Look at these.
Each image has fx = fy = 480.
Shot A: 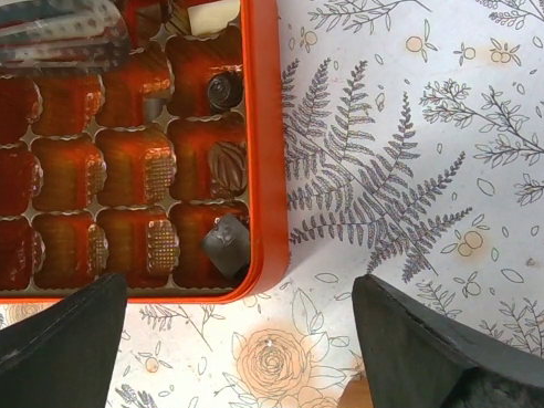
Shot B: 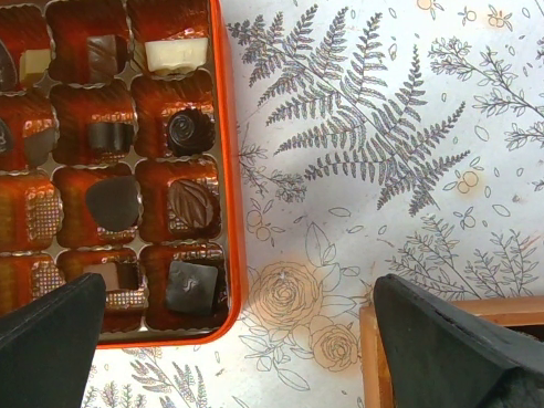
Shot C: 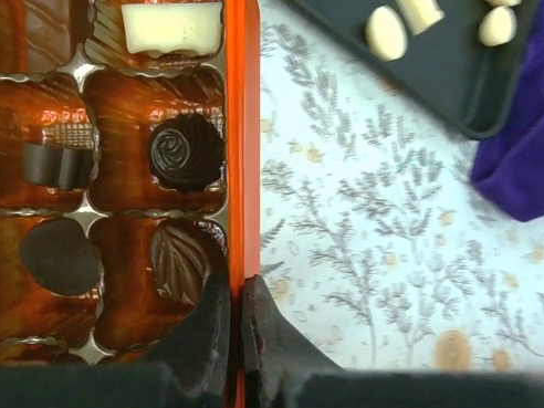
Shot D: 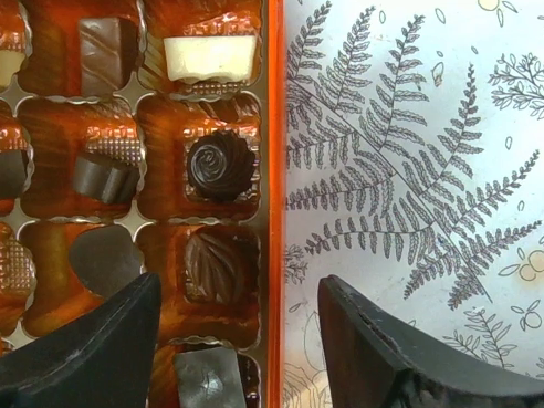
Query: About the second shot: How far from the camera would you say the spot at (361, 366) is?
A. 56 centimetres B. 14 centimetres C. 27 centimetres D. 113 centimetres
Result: C
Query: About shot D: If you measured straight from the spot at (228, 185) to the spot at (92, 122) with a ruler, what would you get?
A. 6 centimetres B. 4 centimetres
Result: A
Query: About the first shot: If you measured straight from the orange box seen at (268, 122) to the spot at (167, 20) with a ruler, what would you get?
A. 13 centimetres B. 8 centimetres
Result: B
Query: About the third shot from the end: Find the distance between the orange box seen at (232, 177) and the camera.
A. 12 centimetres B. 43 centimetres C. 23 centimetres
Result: C
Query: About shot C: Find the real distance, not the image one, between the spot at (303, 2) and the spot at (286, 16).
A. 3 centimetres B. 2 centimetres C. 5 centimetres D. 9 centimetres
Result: B
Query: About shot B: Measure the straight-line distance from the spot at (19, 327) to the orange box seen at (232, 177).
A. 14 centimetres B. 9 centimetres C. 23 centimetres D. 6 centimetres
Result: A
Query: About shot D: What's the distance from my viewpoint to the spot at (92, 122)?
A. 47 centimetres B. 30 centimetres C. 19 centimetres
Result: C
